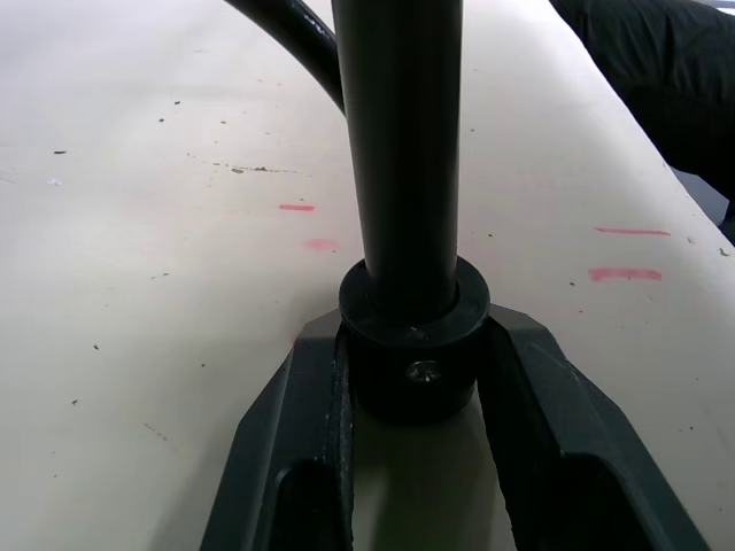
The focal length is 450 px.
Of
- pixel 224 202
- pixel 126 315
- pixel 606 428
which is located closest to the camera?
pixel 606 428

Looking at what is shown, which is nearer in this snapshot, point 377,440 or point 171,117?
point 377,440

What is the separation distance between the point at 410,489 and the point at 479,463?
0.015 m

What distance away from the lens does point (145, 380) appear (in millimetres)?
98

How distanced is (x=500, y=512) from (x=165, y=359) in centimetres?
7.7

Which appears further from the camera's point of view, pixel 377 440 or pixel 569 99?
pixel 569 99

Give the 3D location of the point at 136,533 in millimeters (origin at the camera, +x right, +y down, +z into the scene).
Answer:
(-41, 46, 79)

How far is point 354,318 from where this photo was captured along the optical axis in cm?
7.7

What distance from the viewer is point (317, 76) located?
0.076 meters

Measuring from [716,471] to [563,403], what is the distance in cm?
5.5

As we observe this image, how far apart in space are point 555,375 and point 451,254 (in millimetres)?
24

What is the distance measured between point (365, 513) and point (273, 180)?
0.103m

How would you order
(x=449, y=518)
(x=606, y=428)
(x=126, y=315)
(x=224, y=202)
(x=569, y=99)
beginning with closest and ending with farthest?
(x=606, y=428)
(x=449, y=518)
(x=126, y=315)
(x=224, y=202)
(x=569, y=99)

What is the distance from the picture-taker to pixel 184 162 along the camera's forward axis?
15.2cm

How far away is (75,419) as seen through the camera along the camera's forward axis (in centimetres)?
9.2

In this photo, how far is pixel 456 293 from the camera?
0.081 metres

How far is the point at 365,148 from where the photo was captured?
6.3 cm

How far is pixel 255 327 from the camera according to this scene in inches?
4.27

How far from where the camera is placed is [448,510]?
0.082m

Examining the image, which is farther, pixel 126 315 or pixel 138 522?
pixel 126 315

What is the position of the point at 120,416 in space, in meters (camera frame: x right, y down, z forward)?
(-0.052, 0.029, 0.093)

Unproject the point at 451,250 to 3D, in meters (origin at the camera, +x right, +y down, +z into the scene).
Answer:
(0.014, -0.004, 0.074)

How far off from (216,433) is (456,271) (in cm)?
5.8
